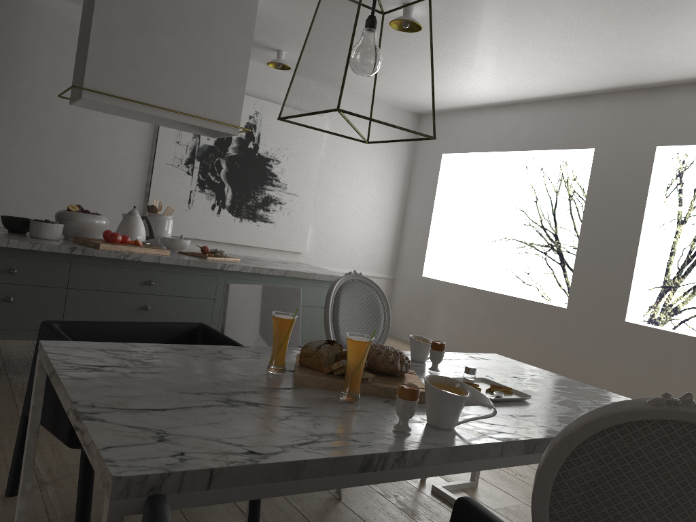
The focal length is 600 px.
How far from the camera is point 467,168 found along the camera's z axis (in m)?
6.37

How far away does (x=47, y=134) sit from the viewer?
179 inches

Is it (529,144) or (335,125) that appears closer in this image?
(529,144)

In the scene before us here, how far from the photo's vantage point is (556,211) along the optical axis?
538 cm

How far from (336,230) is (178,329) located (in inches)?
158

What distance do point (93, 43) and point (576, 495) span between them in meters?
3.19

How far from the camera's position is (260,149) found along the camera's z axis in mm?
5454

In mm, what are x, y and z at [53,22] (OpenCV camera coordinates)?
(-2183, -1770, 4466)

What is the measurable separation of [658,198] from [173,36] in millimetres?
3465

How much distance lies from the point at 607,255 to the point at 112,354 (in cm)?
387

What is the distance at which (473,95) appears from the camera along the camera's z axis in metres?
5.32

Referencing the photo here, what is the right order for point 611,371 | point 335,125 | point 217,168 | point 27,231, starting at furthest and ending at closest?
point 335,125, point 217,168, point 611,371, point 27,231

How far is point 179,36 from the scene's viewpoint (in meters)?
3.43

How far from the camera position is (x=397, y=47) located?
4.33 meters

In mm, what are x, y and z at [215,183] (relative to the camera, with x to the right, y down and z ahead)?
(-1154, -679, 5262)

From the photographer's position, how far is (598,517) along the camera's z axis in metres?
1.01

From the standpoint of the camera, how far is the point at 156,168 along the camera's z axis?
4.97 meters

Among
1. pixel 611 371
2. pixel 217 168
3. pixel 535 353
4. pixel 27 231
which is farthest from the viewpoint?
pixel 217 168

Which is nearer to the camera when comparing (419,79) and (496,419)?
(496,419)

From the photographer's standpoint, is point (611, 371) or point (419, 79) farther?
point (419, 79)

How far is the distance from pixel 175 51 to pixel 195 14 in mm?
252

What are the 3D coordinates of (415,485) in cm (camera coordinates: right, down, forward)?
(28, 94, 251)

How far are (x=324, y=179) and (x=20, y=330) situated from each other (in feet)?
11.4
